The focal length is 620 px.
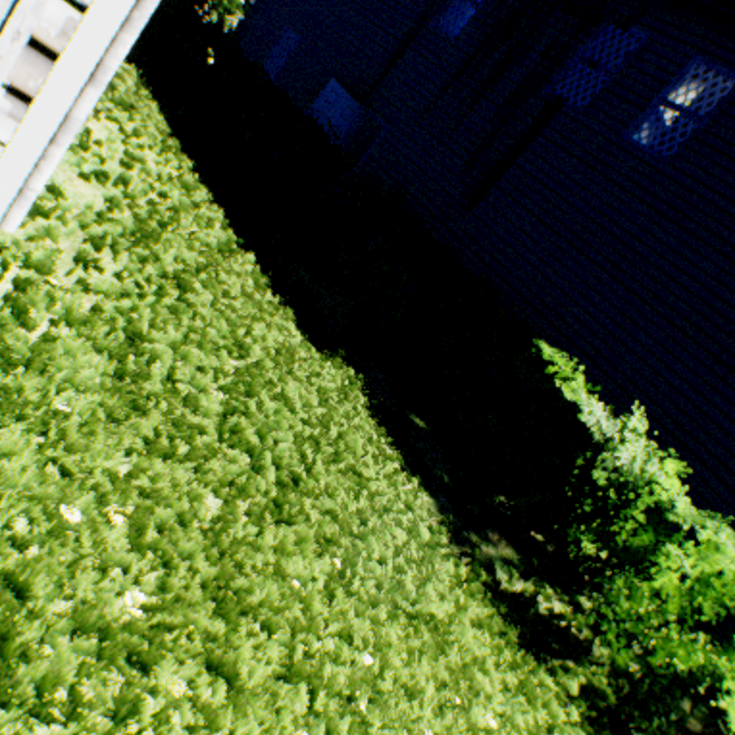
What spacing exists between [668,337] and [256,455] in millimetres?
7725

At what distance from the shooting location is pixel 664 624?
447 cm

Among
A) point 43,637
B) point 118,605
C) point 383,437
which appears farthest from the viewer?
point 383,437

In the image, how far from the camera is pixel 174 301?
3681 millimetres

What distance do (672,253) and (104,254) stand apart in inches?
332

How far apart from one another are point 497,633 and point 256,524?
2.13 m

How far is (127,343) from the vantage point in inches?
119

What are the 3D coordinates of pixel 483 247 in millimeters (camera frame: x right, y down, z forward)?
(2174, -2193, 11525)

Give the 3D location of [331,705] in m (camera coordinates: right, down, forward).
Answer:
(-0.14, 1.38, 2.43)

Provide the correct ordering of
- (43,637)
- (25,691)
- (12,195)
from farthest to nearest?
1. (12,195)
2. (43,637)
3. (25,691)

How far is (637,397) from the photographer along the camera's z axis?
356 inches

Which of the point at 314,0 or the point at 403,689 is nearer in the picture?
the point at 403,689

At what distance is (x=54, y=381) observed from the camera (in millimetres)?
2396

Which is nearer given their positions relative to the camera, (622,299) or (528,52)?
(622,299)

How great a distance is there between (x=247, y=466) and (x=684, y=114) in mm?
9955

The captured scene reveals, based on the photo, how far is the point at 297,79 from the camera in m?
16.7

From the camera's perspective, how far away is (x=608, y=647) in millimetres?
4826

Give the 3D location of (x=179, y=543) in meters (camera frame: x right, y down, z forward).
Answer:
(-0.72, 0.68, 2.34)

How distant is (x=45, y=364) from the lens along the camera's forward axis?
2434mm

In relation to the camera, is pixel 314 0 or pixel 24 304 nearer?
pixel 24 304

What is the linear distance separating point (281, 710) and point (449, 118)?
1267 centimetres

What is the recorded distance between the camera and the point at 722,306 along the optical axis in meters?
8.72

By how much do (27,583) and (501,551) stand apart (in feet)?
13.3
